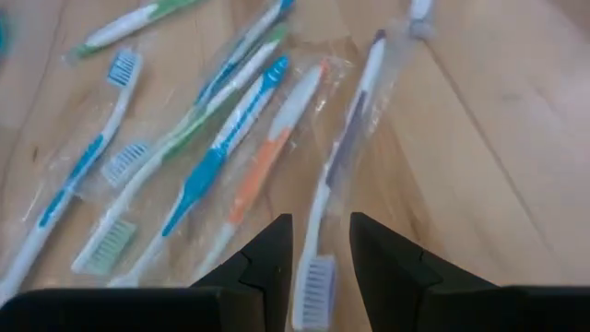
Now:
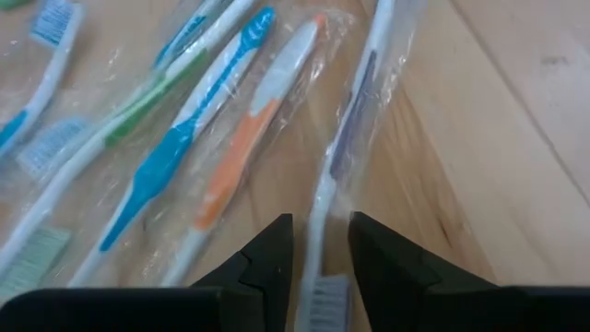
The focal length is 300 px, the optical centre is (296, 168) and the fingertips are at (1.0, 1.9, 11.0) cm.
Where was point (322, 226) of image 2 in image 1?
[318, 223]
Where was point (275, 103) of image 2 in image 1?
[287, 131]
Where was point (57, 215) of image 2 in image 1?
[130, 211]
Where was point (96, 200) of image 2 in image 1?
[156, 201]
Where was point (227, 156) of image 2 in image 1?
[251, 171]
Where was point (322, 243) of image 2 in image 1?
[317, 237]
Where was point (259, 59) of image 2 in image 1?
[276, 96]
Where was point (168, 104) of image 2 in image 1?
[208, 131]
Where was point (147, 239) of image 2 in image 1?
[194, 230]
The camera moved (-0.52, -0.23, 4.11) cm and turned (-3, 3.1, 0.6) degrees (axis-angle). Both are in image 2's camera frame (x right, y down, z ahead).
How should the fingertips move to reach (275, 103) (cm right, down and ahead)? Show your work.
In image 1: (287, 131)
Lens distortion: small
Corrected for the turn = (287, 131) rotated by (3, -3.1, -0.6) degrees = (270, 115)
Parallax in y = 115 - 103 = 12 px
Pixels from centre = 115 - 168 = -53 px
Depth = (focal length * move down - pixels from centre * move ahead) / parallax = (300 * (-0.23) - (-53) * 4.11) / 12 = (-69 - (-217.83)) / 12 = 148.83 / 12 = 12.4 cm
Right of the camera = (x - centre x) * depth / focal length = (275 - 296) * 12.4 / 300 = -0.9 cm
Down from the camera = (y - centre y) * depth / focal length = (103 - 168) * 12.4 / 300 = -2.7 cm
Offset = (right, down, depth) - fingertips = (-0.9, -2.7, 12.4) - (1.0, 1.9, 11.0) = (-1.9, -4.6, 1.4) cm
Is that point where the fingertips would close? no
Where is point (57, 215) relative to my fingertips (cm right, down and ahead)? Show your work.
In image 1: (130, 211)
Lens distortion: small
Corrected for the turn = (130, 211) rotated by (3, -3.1, -0.6) degrees = (110, 198)
Parallax in x = 110 - 57 = 53 px
Pixels from centre = 110 - 296 = -186 px
Depth = (focal length * move right - pixels from centre * move ahead) / parallax = (300 * (-0.52) - (-186) * 4.11) / 53 = (-156 - (-764.46)) / 53 = 608.46 / 53 = 11.5 cm
Right of the camera = (x - centre x) * depth / focal length = (57 - 296) * 11.5 / 300 = -9.2 cm
Down from the camera = (y - centre y) * depth / focal length = (215 - 168) * 11.5 / 300 = 1.8 cm
Offset = (right, down, depth) - fingertips = (-9.2, 1.8, 11.5) - (1.0, 1.9, 11.0) = (-10.2, -0.1, 0.5) cm
Is that point where the fingertips would close? no
